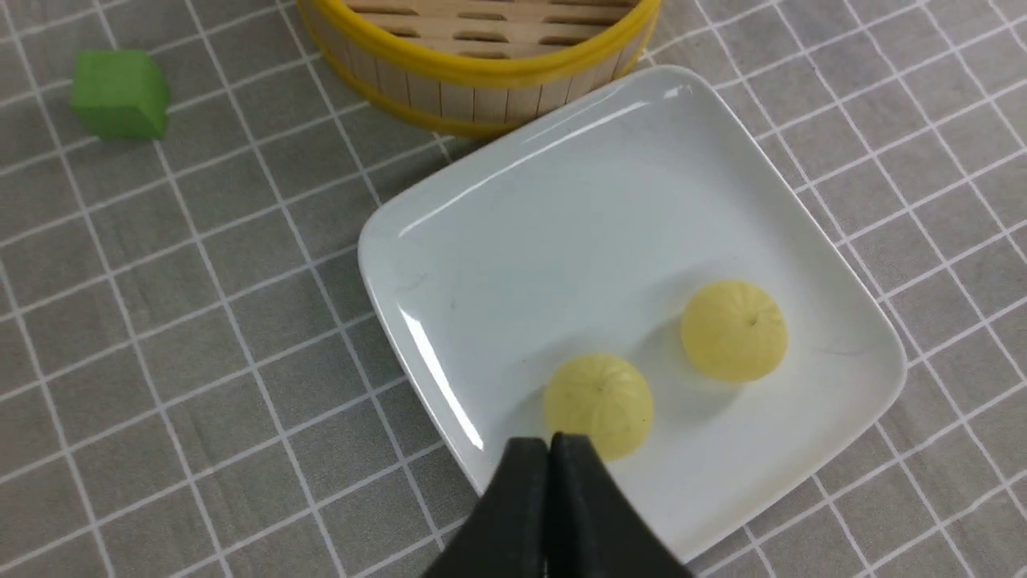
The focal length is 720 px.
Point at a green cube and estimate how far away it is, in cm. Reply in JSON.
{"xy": [119, 89], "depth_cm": 38.7}
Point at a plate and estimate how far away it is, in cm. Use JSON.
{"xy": [540, 255], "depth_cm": 40.9}
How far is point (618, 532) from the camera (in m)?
0.085
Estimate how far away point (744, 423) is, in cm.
39.2
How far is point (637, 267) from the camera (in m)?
0.413
